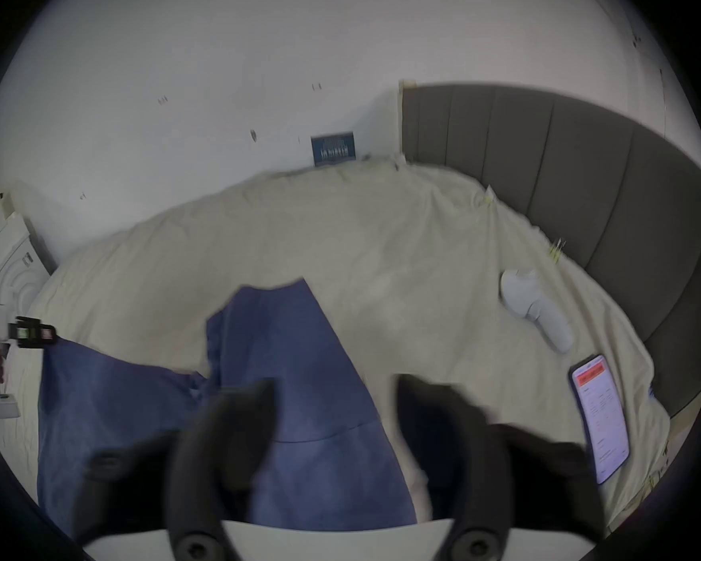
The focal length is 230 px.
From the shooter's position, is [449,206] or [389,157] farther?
[389,157]

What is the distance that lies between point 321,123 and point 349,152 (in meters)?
0.173

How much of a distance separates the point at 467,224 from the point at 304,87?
78.6 cm

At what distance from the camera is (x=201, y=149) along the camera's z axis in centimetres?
67.1

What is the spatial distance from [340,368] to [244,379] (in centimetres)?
10.3

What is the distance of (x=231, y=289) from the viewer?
310 millimetres

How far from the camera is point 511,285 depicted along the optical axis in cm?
24.5

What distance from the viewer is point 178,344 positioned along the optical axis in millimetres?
242

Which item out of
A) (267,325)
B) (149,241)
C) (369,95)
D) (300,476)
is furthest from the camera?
(369,95)

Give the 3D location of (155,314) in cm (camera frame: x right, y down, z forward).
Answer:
(-32.0, 5.8, 28.0)

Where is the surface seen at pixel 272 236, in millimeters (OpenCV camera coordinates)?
(-146, -83, 404)

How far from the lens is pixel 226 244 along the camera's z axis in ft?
1.329

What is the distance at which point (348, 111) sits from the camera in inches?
29.46

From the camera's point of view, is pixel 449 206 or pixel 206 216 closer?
pixel 449 206

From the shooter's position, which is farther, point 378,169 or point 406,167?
point 378,169

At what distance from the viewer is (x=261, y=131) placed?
0.712 metres

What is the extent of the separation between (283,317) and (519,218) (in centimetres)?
43.9

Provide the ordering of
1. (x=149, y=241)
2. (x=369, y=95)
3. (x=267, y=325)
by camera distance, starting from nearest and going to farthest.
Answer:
(x=267, y=325) → (x=149, y=241) → (x=369, y=95)

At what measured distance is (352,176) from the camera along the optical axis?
24.28 inches

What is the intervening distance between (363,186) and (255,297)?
39.8 centimetres

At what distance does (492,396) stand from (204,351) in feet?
1.082

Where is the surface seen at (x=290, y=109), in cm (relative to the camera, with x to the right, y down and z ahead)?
(-22.0, -65.8, 68.8)

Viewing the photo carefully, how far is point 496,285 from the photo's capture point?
267mm
